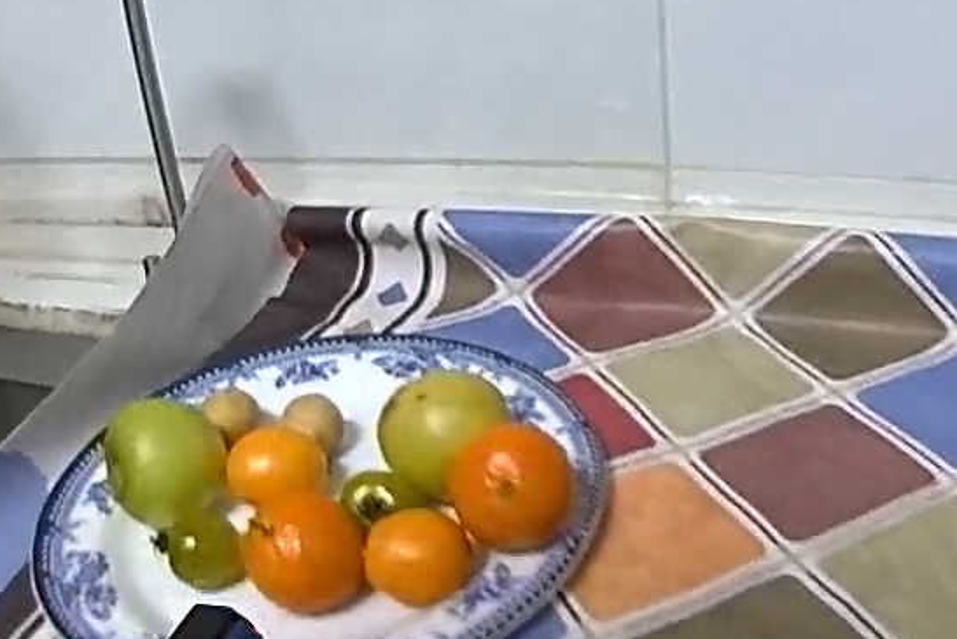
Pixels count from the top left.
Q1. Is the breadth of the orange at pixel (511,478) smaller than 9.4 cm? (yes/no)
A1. yes

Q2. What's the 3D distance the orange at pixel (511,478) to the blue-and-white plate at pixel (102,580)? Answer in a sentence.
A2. My estimate is 15.8 cm.

